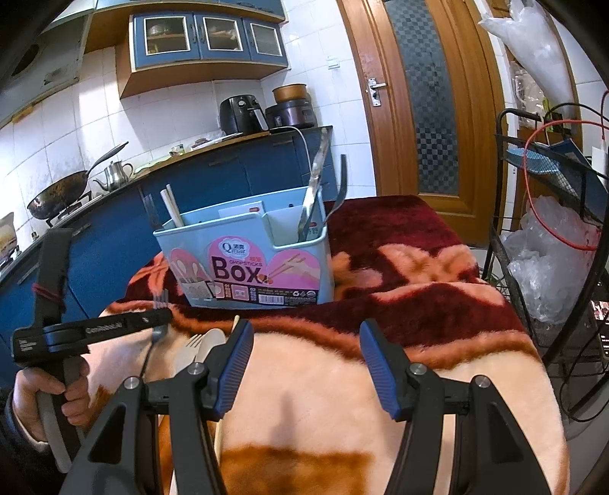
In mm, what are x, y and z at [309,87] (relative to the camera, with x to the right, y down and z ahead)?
(27, -1212, 1267)

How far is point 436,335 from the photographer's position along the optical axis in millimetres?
166

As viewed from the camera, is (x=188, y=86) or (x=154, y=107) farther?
(x=188, y=86)

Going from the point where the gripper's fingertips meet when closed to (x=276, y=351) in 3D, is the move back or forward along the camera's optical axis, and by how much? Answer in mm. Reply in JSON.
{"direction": "forward", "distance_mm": 61}

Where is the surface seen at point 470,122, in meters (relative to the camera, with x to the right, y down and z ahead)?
(0.890, -0.768, 0.842)

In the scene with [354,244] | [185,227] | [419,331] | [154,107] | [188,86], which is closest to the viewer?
[419,331]

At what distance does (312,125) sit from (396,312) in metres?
1.468

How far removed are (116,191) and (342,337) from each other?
0.754 metres

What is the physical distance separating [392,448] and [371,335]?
8.3 centimetres

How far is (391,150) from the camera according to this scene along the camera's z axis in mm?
1176

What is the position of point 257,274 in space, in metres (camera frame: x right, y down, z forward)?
(-0.046, 0.010, 0.224)

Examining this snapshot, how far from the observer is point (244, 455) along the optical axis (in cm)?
11.3

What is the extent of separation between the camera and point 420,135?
104.9 cm

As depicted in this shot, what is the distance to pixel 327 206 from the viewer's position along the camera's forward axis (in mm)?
480

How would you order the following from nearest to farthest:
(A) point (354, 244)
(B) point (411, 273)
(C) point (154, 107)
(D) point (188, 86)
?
1. (B) point (411, 273)
2. (A) point (354, 244)
3. (C) point (154, 107)
4. (D) point (188, 86)

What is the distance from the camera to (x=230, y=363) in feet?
0.279

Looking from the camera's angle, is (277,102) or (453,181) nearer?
(453,181)

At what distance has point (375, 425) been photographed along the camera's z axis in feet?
0.393

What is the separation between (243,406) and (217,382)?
3.97 inches

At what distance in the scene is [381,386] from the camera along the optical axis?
0.081 m

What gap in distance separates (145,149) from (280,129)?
77.7 cm

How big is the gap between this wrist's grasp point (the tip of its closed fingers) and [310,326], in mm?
81

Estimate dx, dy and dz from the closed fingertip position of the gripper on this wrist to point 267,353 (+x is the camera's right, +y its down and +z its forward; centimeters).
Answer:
(-3.4, 4.0, 6.1)

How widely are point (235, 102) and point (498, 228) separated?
130.3 cm

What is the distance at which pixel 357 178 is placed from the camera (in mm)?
1491

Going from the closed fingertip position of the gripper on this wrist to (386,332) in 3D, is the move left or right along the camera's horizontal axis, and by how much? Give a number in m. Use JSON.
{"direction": "right", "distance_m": 0.068}
